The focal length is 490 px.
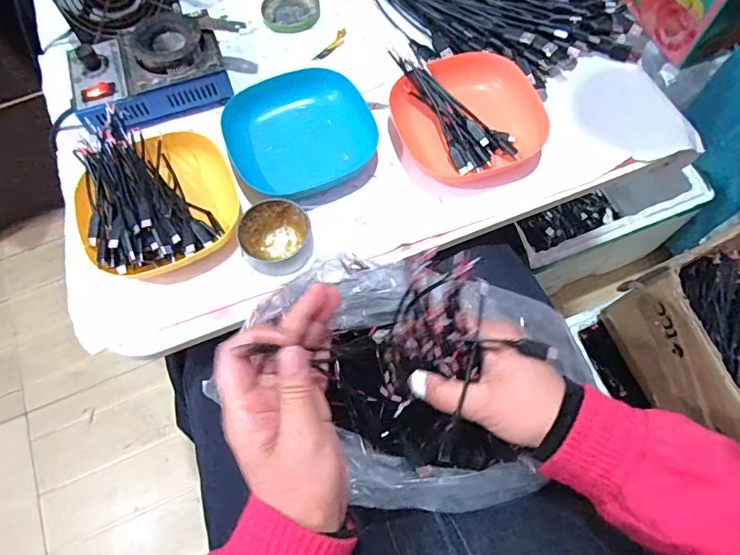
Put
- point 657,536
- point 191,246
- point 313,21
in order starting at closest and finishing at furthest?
point 657,536, point 191,246, point 313,21

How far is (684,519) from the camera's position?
282 mm

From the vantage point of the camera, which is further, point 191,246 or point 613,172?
point 613,172

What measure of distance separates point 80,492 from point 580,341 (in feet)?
2.829

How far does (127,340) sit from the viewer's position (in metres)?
0.421

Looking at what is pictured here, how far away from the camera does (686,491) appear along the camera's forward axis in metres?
0.285

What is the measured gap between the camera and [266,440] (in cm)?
27.8

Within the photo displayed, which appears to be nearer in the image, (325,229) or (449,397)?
(449,397)

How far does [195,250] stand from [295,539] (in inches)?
9.69

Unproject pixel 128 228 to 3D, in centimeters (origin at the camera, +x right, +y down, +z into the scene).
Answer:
(-20.0, -4.1, 40.7)

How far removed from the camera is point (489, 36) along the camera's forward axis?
52.5 centimetres

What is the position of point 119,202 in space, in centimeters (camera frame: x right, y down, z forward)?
(-21.6, -6.5, 42.4)

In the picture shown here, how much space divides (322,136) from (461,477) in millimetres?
333

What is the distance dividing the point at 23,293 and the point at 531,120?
1046 millimetres

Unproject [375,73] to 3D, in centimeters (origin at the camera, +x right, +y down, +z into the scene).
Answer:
(0.6, -22.2, 53.6)

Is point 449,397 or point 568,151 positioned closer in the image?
point 449,397

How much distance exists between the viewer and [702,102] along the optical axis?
2.434ft

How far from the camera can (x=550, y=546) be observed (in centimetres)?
33.3

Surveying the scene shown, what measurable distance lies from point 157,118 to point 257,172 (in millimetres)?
120

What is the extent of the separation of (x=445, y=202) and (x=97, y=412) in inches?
31.36

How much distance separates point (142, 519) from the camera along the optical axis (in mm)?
855

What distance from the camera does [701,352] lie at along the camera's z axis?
0.525m

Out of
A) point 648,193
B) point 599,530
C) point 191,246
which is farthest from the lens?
point 648,193
